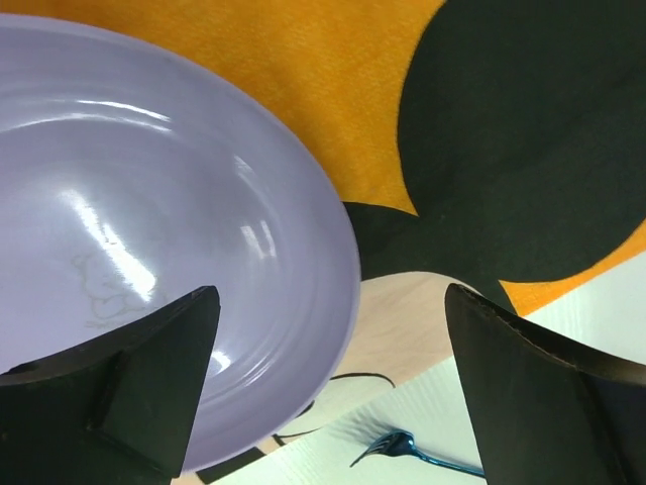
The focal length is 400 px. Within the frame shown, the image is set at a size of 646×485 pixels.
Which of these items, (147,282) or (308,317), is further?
(308,317)

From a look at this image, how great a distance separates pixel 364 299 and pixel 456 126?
9.0cm

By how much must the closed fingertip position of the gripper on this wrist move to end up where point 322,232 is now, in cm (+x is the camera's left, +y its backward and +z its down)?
(0.3, -1.5, -2.3)

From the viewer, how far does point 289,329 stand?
7.65 inches

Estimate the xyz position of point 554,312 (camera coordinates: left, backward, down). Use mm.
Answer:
(-137, -236, 42)

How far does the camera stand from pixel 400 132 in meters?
0.16

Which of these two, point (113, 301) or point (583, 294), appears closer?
point (113, 301)

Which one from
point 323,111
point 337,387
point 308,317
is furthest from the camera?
point 337,387

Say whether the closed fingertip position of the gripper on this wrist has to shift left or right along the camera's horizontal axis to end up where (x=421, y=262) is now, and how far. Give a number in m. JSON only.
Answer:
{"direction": "right", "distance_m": 0.045}

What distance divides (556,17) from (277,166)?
12.2 centimetres

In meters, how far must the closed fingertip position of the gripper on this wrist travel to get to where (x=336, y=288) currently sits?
0.03

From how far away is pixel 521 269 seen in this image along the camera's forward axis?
211 millimetres

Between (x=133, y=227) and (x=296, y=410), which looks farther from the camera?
(x=296, y=410)

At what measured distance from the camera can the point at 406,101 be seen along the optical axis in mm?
154

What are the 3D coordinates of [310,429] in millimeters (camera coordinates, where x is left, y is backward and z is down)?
(11, -236, 112)

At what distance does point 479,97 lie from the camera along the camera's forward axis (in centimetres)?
15.9

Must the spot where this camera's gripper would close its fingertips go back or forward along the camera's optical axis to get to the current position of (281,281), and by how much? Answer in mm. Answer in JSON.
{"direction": "forward", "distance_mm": 30}

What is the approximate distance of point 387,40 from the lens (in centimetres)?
14.2

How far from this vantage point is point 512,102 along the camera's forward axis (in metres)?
0.16

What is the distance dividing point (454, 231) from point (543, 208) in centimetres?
4.8

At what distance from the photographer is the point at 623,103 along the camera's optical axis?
0.17m

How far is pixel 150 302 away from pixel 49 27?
0.355 feet

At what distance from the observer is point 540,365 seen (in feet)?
0.27

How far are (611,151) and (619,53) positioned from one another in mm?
44

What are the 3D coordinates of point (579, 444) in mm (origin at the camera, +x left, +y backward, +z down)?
(-44, -68, 35)

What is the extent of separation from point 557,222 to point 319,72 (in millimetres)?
144

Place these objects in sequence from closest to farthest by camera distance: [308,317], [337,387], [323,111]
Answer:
[323,111]
[308,317]
[337,387]
